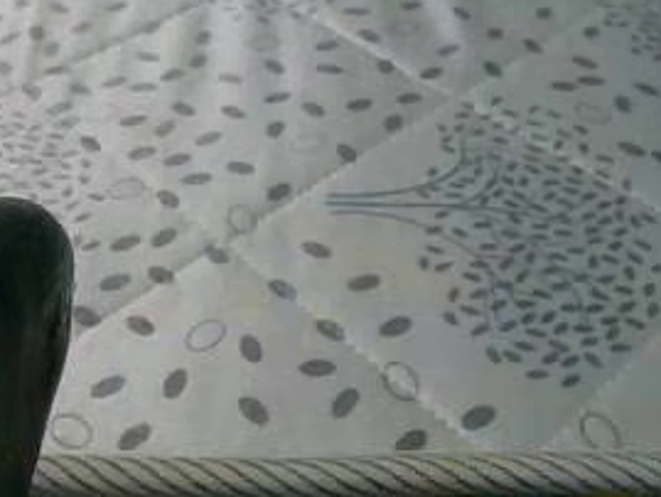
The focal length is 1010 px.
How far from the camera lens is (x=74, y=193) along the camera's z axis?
0.298 meters

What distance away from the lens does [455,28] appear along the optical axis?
1.192 feet

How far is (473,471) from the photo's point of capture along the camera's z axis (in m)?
0.233

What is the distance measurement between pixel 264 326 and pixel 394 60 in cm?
12.7

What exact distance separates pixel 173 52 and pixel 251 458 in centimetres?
16.6

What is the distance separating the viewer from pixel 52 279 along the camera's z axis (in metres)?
0.096

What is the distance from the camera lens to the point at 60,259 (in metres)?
0.099

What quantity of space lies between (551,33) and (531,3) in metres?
0.021

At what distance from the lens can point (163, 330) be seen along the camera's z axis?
26.2cm

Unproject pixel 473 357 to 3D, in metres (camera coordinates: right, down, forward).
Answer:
(0.036, 0.028, 0.258)

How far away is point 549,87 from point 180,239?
13.8 cm

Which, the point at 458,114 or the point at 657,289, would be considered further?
the point at 458,114

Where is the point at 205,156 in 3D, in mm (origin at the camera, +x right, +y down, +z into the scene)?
(-39, -29, 310)

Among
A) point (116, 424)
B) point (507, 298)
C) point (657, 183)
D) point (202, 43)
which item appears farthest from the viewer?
point (202, 43)

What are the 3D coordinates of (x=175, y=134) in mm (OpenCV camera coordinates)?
(-49, -36, 318)

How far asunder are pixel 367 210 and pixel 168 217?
2.28 inches

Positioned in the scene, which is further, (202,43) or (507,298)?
(202,43)

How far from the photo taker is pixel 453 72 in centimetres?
34.5

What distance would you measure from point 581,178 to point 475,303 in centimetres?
6.4

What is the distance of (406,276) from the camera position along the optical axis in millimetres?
276

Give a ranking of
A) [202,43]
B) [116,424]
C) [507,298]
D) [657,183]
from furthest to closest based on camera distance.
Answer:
[202,43], [657,183], [507,298], [116,424]

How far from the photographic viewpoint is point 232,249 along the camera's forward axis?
0.283 m

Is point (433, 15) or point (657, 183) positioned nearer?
point (657, 183)
